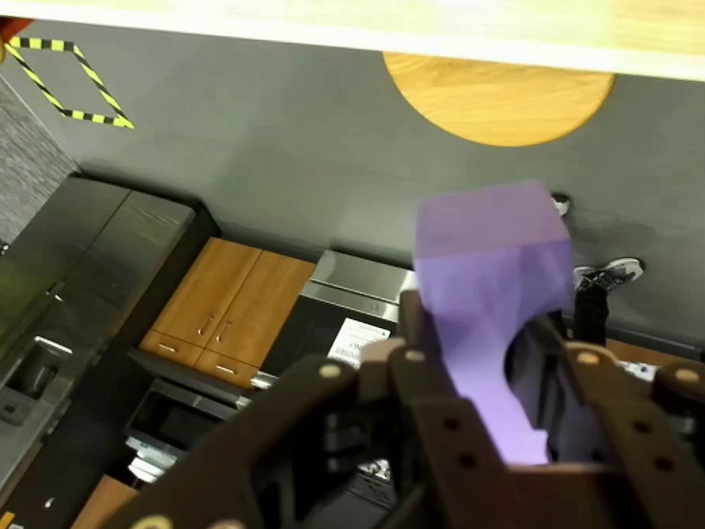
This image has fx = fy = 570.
Input: What's the as-the-crow-flies distance from the table seen at x=218, y=21 to the purple block seen at x=491, y=278?
Output: roughly 0.42 metres
Input: Along the viewing direction, how far away is the table seen at x=218, y=21?
Output: roughly 0.49 metres
Input: What's the camera's distance to the purple block seen at x=491, y=278?
Output: roughly 0.15 metres
Input: From the camera, how far is the spot at pixel x=624, y=93?
Output: roughly 1.47 metres
Input: the spot at pixel x=594, y=315 or the spot at pixel x=160, y=463 nearer to camera
Output: the spot at pixel x=594, y=315
Input: Please verify whether the lens is less than 1.3 metres from the spot at pixel x=165, y=60.
Output: no
Input: Tell me how far into the scene the spot at pixel x=483, y=68 sits, measured from the camera.
Output: roughly 0.81 metres
